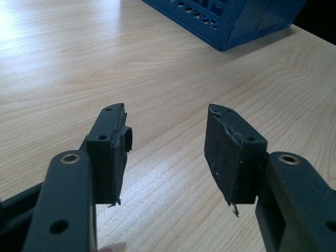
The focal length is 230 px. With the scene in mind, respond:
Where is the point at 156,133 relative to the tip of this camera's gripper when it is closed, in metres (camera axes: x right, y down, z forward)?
(-0.013, 0.000, 0.099)

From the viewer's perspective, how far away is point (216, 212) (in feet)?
0.577

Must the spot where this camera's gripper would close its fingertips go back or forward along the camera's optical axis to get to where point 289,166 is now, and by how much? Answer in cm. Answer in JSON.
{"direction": "back", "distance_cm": 4.3}

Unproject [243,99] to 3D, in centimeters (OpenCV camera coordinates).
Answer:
(9.1, -3.2, 28.1)

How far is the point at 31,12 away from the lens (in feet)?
0.999

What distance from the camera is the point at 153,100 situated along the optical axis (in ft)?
0.795

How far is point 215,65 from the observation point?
1.042 ft

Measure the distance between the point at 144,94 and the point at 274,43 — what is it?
0.294 meters

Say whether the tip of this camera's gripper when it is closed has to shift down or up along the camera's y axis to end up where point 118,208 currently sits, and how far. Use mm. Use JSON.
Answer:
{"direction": "down", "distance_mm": 51}

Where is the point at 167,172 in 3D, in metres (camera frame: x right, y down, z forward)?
(-0.001, 0.038, 0.188)

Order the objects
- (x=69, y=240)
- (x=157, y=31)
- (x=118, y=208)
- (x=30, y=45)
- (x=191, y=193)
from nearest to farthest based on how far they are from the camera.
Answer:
(x=69, y=240) → (x=118, y=208) → (x=191, y=193) → (x=30, y=45) → (x=157, y=31)

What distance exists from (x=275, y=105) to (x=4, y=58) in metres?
0.315

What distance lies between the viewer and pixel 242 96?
0.284 metres

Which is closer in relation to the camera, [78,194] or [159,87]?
[78,194]

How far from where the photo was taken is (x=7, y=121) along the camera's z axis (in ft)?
0.599

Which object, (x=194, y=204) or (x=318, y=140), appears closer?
(x=194, y=204)

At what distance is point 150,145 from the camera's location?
202 millimetres

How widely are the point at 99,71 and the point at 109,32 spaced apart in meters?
0.091

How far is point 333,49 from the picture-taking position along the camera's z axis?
45.0 centimetres

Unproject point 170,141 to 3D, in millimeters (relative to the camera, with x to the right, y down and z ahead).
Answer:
(2, 14, 211)

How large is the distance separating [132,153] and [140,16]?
0.270 m

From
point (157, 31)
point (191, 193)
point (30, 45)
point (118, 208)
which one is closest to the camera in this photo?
point (118, 208)

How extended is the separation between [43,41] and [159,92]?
0.509ft

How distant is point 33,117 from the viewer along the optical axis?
19.1cm

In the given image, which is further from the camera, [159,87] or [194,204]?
[159,87]

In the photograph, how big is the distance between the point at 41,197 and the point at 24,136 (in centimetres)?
14.7

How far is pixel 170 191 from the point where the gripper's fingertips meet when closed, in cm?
7.8
